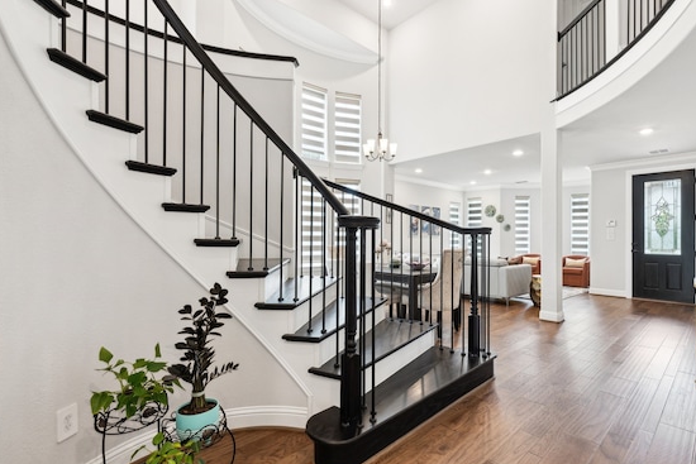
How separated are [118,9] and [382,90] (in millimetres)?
4713

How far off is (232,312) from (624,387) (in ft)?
9.48

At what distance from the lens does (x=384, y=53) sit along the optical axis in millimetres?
7286

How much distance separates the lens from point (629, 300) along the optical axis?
5969 mm

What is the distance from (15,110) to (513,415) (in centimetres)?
289

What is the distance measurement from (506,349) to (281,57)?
3582mm

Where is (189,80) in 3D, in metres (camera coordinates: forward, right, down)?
(2.99, -1.29, -1.24)

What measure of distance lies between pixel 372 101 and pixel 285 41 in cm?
193

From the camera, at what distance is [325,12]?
6.32 metres

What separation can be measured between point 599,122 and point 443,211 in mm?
5501

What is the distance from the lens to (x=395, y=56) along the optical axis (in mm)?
7201

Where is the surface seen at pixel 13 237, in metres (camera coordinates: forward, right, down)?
(1.34, -1.20, 0.02)

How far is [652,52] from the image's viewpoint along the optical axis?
2904mm

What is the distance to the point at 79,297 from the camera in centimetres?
158

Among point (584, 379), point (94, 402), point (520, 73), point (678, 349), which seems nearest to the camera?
point (94, 402)

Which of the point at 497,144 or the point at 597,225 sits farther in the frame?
the point at 597,225

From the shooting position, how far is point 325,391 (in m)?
1.97

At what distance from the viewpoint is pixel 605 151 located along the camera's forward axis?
556 cm

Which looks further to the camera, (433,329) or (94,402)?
(433,329)

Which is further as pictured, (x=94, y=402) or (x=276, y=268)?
(x=276, y=268)

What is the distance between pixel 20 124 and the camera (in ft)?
4.51

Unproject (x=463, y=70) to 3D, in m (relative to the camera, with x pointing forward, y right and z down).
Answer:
(5.89, 1.97, -2.73)

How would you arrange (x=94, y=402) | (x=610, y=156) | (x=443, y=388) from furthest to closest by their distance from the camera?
(x=610, y=156)
(x=443, y=388)
(x=94, y=402)
